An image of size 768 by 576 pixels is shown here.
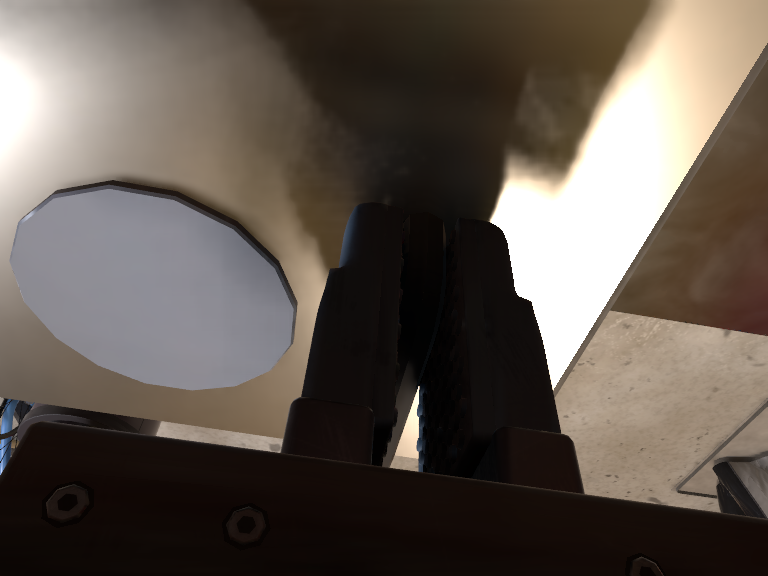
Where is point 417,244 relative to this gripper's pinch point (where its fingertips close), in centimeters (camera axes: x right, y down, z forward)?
(0.0, -0.6, -1.5)

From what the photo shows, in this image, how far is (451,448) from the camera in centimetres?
9.0

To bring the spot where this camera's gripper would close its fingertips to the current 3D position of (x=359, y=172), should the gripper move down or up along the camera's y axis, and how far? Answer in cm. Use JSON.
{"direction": "up", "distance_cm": 2.1}

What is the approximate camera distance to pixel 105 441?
0.06 meters

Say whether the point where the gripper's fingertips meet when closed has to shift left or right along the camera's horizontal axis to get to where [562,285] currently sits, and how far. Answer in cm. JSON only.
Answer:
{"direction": "right", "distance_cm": 3.5}

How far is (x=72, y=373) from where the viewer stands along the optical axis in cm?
17.1

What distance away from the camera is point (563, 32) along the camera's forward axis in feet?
0.32

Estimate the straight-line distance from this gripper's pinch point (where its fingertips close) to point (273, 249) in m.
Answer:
0.03

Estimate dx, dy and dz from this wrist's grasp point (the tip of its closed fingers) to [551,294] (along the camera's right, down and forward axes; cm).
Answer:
(3.3, 0.4, 0.7)

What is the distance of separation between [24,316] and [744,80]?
0.569ft

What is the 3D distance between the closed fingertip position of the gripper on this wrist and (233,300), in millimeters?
45

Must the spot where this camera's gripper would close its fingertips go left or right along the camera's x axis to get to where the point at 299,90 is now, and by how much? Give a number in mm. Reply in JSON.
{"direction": "left", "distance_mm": 22}

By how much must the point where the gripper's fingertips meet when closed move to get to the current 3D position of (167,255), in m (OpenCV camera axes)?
(-0.056, -0.005, 0.002)

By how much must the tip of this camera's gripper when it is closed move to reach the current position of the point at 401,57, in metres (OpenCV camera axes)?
(-0.003, -0.038, -0.029)

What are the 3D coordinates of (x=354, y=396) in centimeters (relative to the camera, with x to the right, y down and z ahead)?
(-0.4, 1.5, 8.1)

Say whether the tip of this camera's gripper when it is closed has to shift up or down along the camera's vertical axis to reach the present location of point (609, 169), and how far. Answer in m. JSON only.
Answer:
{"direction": "up", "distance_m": 0.021}

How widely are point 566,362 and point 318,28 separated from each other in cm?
10.3

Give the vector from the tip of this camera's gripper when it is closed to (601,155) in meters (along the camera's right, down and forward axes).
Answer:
(0.036, -0.023, -0.019)

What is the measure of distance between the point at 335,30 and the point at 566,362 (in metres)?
0.10

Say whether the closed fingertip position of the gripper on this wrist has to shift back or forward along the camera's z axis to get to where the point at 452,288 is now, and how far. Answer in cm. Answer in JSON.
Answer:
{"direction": "back", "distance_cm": 2.1}
